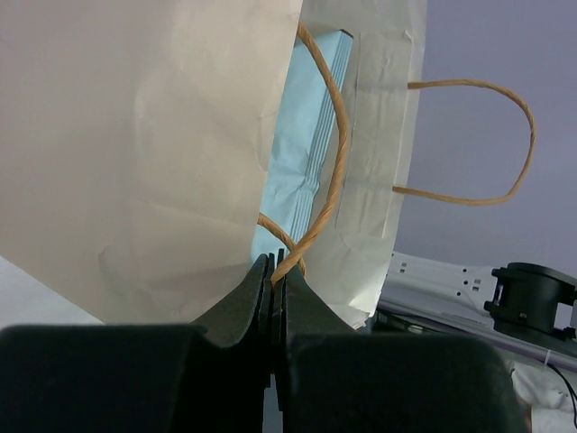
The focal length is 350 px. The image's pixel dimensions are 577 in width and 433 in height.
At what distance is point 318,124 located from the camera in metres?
0.243

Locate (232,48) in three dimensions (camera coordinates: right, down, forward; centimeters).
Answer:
(-2.2, -6.0, 12.2)

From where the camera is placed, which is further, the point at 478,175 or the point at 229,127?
the point at 478,175

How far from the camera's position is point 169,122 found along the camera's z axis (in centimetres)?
12.3

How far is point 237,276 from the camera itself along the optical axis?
0.447 ft

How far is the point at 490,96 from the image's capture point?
2.255 feet

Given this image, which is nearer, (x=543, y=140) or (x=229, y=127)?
(x=229, y=127)

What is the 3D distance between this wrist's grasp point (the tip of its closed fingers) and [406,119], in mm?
162

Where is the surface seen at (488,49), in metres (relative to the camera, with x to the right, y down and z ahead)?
(0.372, -0.327, 0.667)

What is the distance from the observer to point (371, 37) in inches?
9.63

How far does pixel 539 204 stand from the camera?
689mm

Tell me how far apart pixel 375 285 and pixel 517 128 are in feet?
2.021

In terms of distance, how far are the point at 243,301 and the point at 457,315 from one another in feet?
2.904

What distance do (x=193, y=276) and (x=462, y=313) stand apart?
0.864 m

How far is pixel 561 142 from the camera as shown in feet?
2.108

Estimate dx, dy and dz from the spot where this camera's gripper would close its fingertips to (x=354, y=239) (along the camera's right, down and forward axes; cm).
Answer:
(5.3, -0.9, 11.4)

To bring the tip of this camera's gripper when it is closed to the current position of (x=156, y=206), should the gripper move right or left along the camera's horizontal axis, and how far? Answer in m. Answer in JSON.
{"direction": "left", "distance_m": 0.041}

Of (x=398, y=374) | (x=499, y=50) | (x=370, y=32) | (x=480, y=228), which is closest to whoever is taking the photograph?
(x=398, y=374)

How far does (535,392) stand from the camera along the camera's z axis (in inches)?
27.83

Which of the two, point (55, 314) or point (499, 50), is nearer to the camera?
point (55, 314)

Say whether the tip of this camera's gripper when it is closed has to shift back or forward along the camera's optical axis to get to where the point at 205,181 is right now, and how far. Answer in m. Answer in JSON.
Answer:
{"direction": "back", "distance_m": 0.022}

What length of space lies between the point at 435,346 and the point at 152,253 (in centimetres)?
11.5

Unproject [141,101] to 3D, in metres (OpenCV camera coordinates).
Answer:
(-0.054, -0.042, 0.123)

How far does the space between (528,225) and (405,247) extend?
273 mm

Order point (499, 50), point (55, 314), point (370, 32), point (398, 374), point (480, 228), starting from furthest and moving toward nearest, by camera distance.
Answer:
point (480, 228) → point (499, 50) → point (55, 314) → point (370, 32) → point (398, 374)

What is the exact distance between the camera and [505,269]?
0.457 meters

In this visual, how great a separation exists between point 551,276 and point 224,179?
47.0 cm
